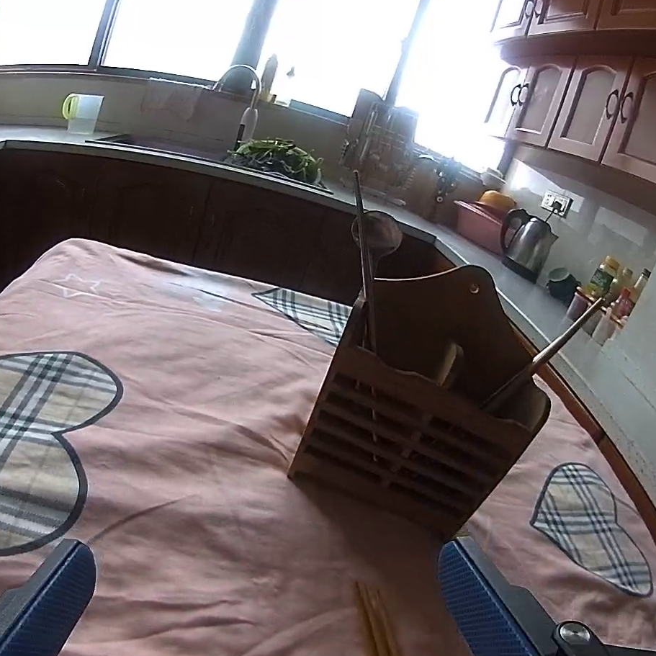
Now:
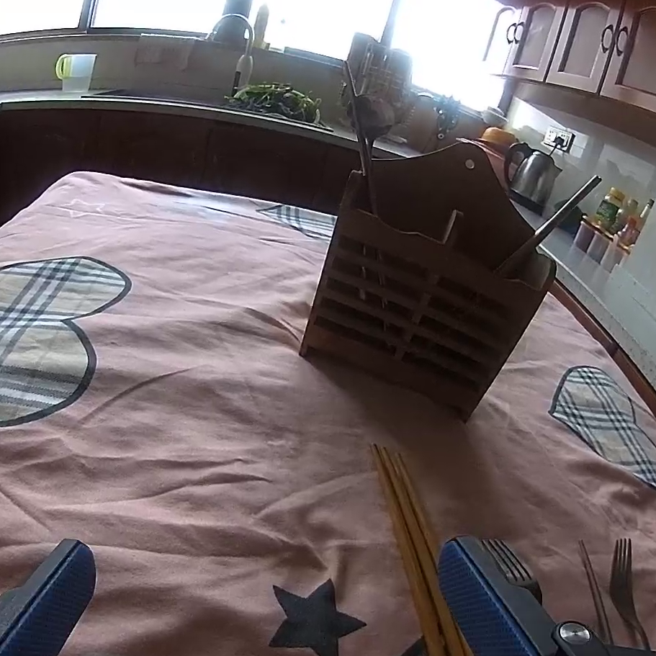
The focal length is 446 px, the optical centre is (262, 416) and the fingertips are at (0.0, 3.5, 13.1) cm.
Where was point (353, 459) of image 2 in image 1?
[333, 596]
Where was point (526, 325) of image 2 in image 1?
[513, 461]
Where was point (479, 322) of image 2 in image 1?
[468, 458]
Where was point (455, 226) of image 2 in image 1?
[453, 366]
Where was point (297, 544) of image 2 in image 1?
out of view
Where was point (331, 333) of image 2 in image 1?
[320, 461]
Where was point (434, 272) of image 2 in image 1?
[427, 412]
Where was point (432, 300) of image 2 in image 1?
[423, 437]
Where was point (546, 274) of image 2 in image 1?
[541, 409]
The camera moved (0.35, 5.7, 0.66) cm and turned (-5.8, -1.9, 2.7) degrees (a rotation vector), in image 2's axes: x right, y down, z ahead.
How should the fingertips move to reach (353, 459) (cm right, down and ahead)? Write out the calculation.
Same point in image 1: (333, 596)
Lens distortion: too large to triangulate
Depth ≈ 25.9 cm
Right of the camera = (x − centre x) × depth ÷ focal length = (353 − 262) × 25.9 ÷ 446 = 5.3 cm
Down from the camera = (y − centre y) × depth ÷ focal length = (459 − 416) × 25.9 ÷ 446 = 2.5 cm
From the fingertips = (right, down, depth) − fingertips = (5.3, 2.5, 25.9) − (0.0, 3.5, 13.1) = (5.3, -1.0, 12.8) cm
Between the fingers? no
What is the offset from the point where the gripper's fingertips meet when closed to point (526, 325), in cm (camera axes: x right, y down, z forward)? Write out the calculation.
Same point in image 1: (513, 461)
Lens distortion: too large to triangulate
Depth ≈ 25.6 cm
Right of the camera ≈ 17.7 cm
Down from the camera ≈ -6.1 cm
From the fingertips = (right, down, depth) − fingertips = (17.7, -6.1, 25.6) − (0.0, 3.5, 13.1) = (17.7, -9.6, 12.5) cm
Between the fingers? no
